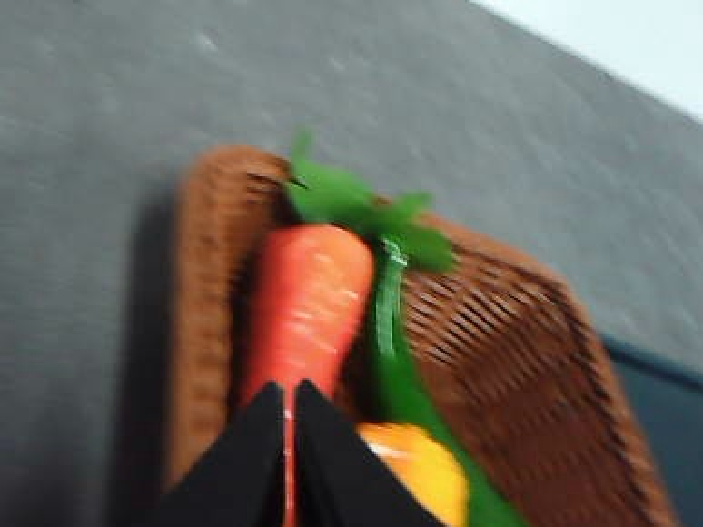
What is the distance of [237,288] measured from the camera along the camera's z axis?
318 millimetres

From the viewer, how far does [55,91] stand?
0.373 m

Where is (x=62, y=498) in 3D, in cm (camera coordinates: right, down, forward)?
(-9.0, 7.3, 26.0)

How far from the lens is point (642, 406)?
47.4 cm

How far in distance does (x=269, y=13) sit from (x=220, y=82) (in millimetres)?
109

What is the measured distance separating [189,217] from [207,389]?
6.7cm

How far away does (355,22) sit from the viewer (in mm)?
603

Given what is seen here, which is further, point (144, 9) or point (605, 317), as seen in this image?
point (605, 317)

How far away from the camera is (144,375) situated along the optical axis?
305mm

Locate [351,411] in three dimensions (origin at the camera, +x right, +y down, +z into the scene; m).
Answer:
(0.000, 0.059, 0.334)

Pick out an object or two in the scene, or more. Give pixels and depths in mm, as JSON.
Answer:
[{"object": "carrot", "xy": [309, 302], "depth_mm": 282}, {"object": "basket", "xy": [511, 369], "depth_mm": 378}]

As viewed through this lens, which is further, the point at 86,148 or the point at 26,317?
the point at 86,148

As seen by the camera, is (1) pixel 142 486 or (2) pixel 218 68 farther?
(2) pixel 218 68

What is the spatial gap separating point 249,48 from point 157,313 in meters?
0.228

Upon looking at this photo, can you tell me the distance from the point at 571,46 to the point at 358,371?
1.980 ft

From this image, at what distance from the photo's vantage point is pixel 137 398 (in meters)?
0.297

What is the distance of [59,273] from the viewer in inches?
12.25

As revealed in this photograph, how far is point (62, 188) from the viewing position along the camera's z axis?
0.339 metres
